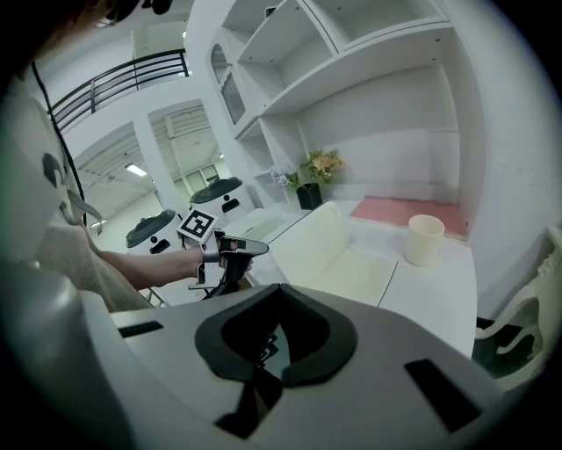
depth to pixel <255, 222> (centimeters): 61.1
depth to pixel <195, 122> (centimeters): 214.3
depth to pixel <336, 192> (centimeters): 67.9
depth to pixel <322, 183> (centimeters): 63.1
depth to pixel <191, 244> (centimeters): 24.6
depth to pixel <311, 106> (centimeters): 53.1
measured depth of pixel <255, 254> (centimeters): 28.9
